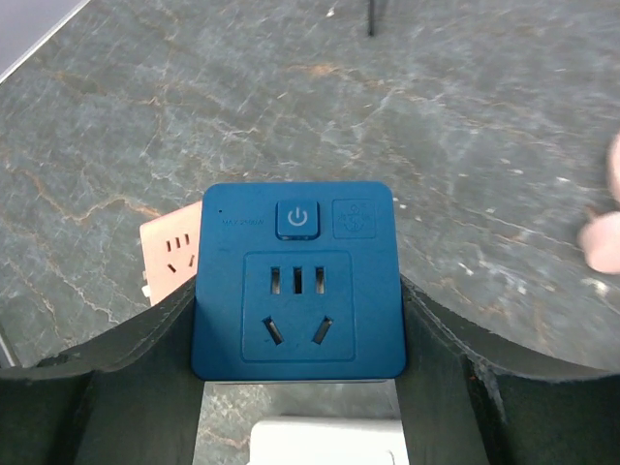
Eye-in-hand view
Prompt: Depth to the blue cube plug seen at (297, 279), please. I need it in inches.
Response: 4.7 inches

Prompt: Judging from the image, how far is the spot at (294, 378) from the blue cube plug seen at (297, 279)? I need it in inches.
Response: 1.1 inches

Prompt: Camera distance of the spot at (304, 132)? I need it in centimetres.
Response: 32.3 centimetres

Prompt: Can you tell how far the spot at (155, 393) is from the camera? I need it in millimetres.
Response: 87 millimetres

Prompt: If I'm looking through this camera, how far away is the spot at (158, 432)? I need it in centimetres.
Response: 8.9 centimetres

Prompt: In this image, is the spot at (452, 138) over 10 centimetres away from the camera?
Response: yes

